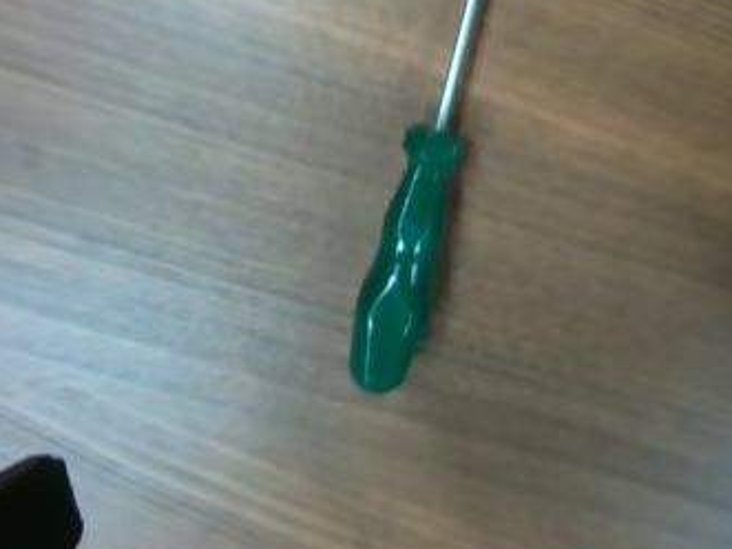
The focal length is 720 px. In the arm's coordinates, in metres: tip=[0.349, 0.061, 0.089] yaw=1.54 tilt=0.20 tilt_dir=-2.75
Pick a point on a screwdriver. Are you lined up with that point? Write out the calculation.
Screwdriver: at (396, 291)
Where the gripper would land: (449, 256)
Offset right in the image ≈ -0.013 m
Offset up in the image ≈ -0.004 m
Image right, in the arm's axes = (cos(yaw), sin(yaw)) = (cos(1.54), sin(1.54)) = (0.031, 1.000)
Image up, in the arm's axes = (-sin(yaw), cos(yaw)) = (-1.000, 0.031)
Move = offset right * image right + offset up * image up = -0.013 * (0.031, 1.000) + (-0.004) * (-1.000, 0.031) = (0.004, -0.013) m
Goal = tip + move = (0.349, 0.061) + (0.004, -0.013) = (0.353, 0.048) m
Length of the move = sqrt(0.004^2 + (-0.013)^2) = 0.014 m
Lined up (within 0.02 m)? 0.014 < 0.02, so yes
